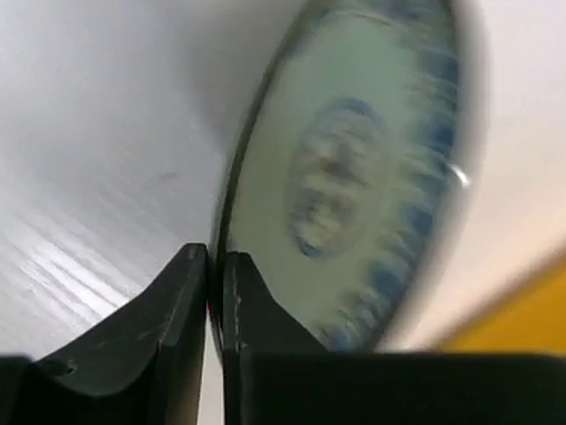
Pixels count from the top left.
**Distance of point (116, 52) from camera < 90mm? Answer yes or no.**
no

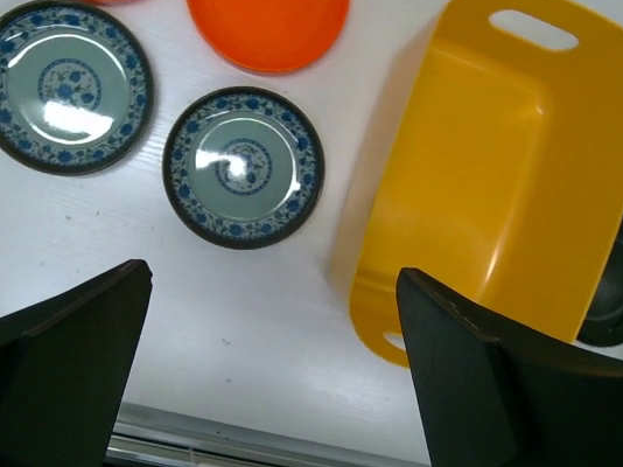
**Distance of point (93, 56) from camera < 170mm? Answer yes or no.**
no

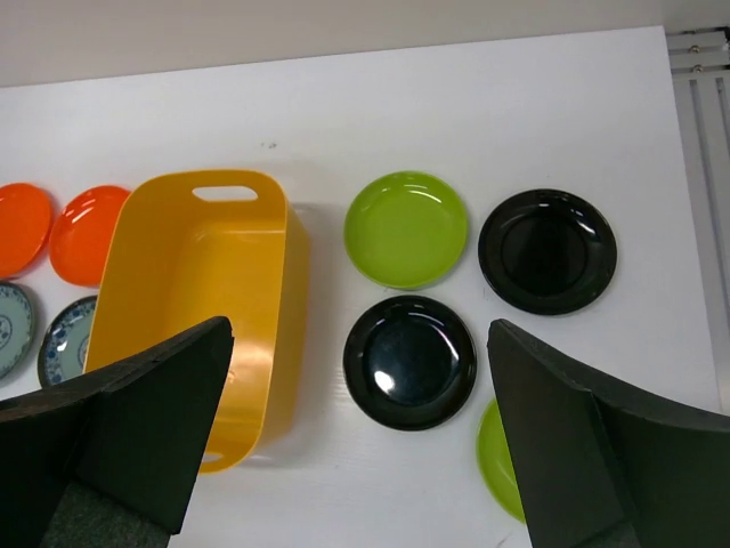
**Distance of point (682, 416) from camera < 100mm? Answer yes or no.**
yes

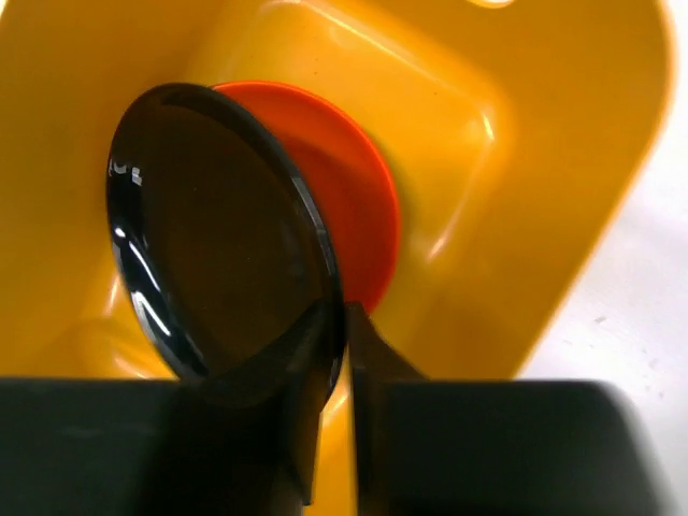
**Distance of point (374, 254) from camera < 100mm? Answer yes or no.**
no

